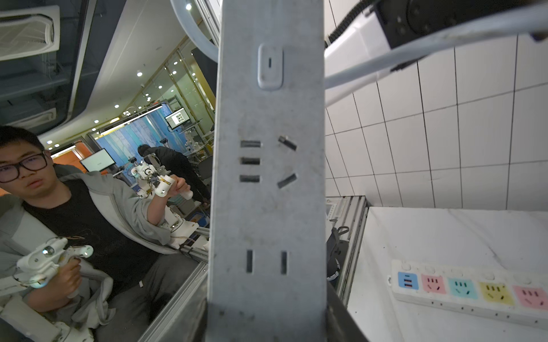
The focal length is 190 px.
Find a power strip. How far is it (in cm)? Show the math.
Location: (266, 177)
Edge pixels: (213, 170), (324, 170)
Apparent span = 324 - 213 = 111 px
True span: about 4.4 cm
Distance = focal length * true span / apparent span = 190 * 4.4 / 111 = 7.5 cm
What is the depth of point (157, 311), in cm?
80.0
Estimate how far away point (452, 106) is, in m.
0.443
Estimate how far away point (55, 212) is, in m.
0.718
